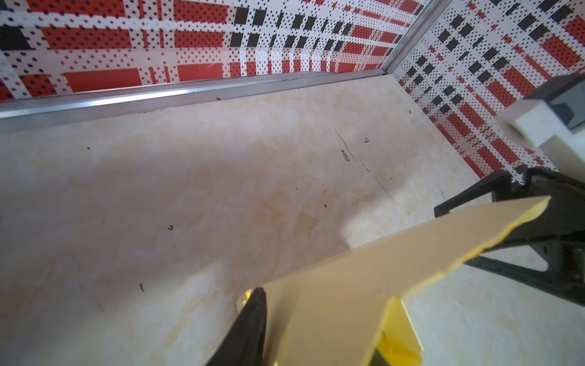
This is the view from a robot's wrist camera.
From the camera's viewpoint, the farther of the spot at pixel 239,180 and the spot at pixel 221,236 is the spot at pixel 239,180.
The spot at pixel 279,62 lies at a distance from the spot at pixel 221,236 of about 32.7cm.
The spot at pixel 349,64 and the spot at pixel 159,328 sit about 57.5cm from each other.
